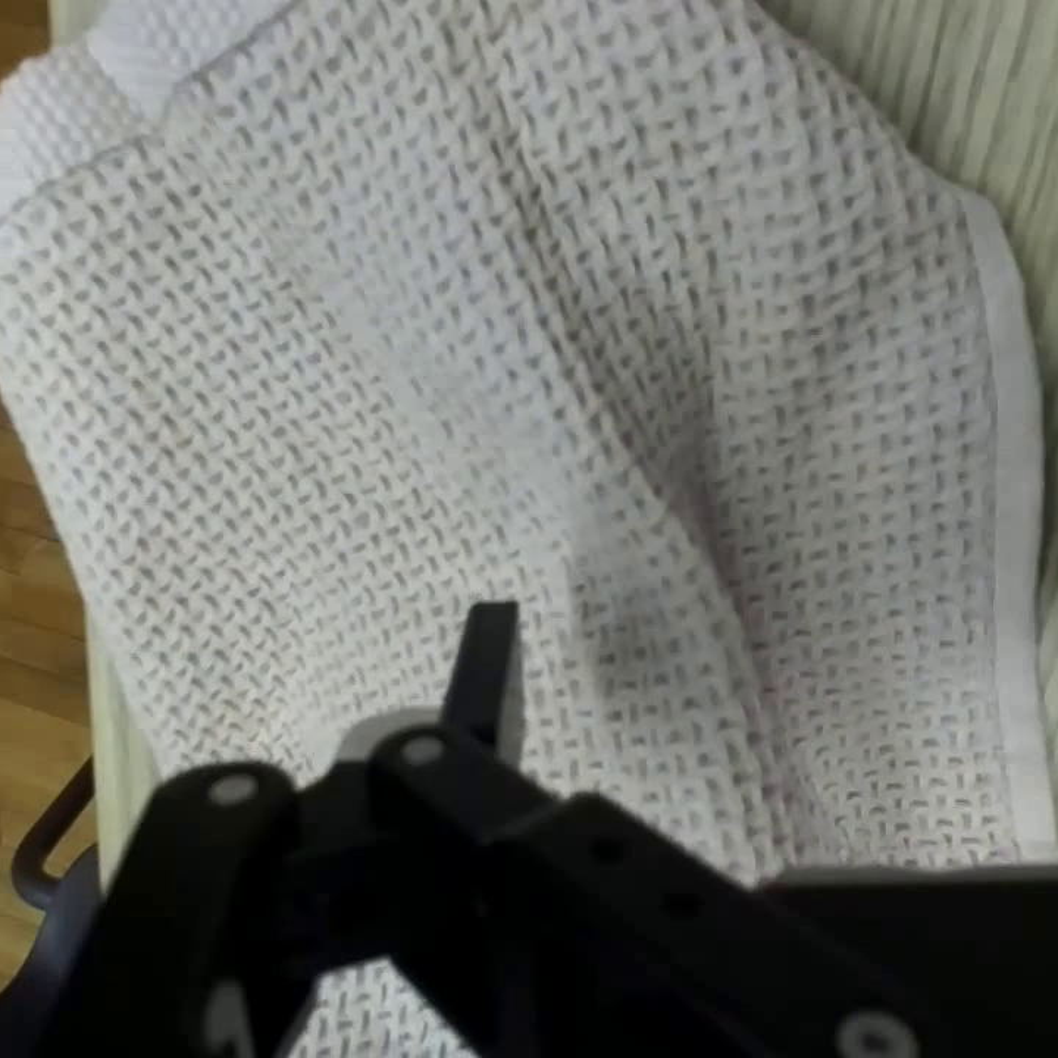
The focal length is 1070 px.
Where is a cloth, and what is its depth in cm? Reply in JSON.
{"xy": [491, 299], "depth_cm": 15.1}
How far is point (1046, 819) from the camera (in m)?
0.187
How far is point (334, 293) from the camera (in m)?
0.175
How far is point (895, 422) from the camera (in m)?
0.161
